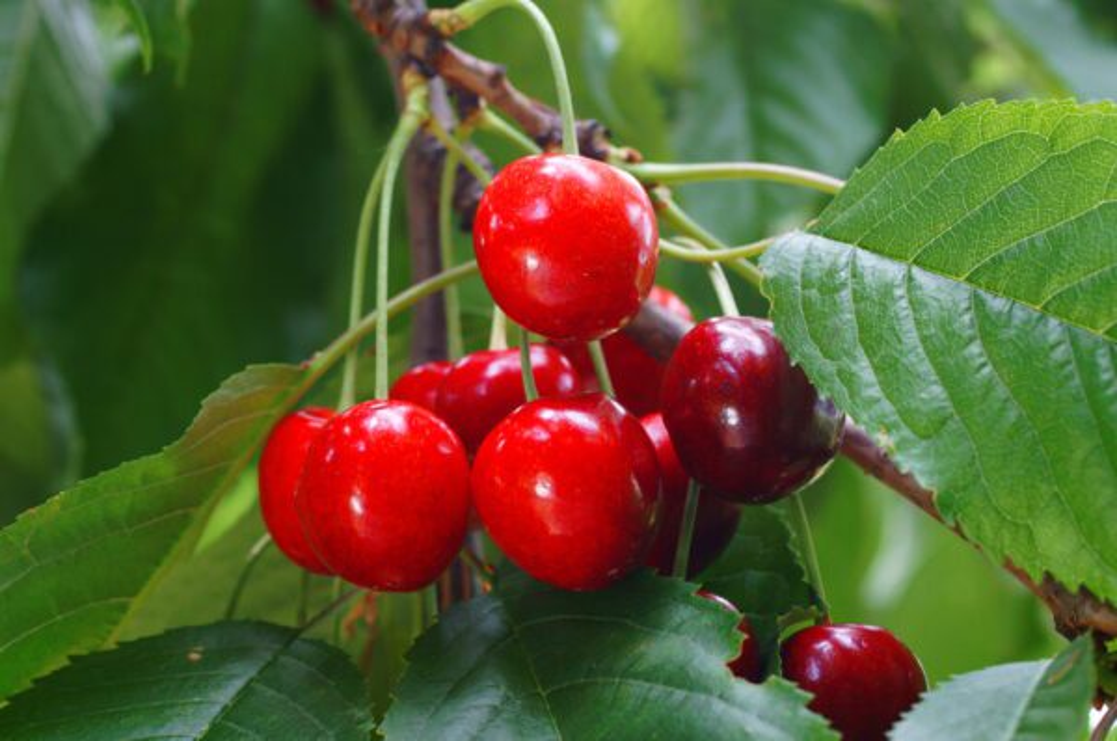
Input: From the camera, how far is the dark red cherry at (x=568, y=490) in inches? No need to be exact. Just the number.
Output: 9
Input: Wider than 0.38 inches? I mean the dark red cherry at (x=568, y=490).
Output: yes
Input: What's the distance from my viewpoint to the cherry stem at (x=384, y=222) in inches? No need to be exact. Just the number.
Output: 10
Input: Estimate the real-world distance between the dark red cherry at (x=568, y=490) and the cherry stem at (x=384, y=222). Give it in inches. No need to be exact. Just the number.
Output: 2
